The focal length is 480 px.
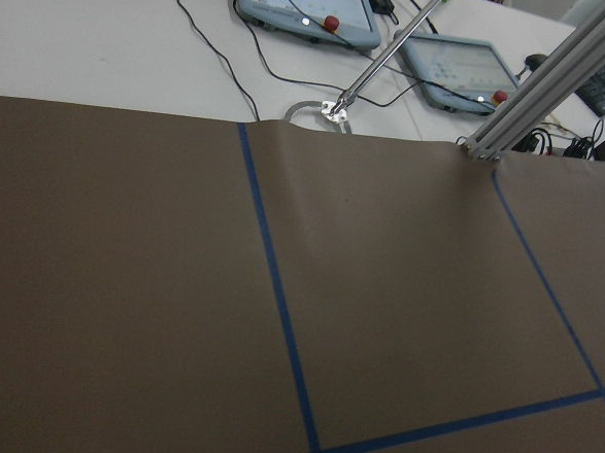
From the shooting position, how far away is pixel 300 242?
21.19 inches

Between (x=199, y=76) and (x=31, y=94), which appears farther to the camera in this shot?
(x=199, y=76)

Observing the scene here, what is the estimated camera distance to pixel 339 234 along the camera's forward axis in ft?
1.858

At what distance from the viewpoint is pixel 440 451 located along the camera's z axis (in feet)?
1.527

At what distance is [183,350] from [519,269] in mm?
468

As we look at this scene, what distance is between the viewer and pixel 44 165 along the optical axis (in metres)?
0.471

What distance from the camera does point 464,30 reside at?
48.40 inches

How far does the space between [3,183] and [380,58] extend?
2.316 feet

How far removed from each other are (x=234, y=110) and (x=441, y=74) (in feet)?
1.607

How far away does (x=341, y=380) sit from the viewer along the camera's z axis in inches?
18.40

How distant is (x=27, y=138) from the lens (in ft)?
1.572

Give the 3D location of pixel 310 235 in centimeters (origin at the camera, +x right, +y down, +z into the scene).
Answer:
(0.9, 1.0, 54.9)

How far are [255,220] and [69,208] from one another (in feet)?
0.607

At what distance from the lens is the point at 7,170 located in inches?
17.88

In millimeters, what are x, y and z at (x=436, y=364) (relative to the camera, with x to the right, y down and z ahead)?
(146, 151, 519)

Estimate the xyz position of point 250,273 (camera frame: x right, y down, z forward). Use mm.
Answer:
(-53, 48, 494)

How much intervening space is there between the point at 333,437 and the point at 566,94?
0.546 meters

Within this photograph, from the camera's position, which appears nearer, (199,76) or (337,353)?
(337,353)

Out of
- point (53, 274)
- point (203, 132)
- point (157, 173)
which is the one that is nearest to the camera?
point (53, 274)

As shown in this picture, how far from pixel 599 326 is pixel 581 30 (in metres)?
0.390

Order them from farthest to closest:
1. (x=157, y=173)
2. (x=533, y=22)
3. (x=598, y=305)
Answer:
1. (x=533, y=22)
2. (x=598, y=305)
3. (x=157, y=173)

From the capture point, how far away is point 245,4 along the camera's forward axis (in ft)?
2.877

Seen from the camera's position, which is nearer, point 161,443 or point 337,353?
point 161,443
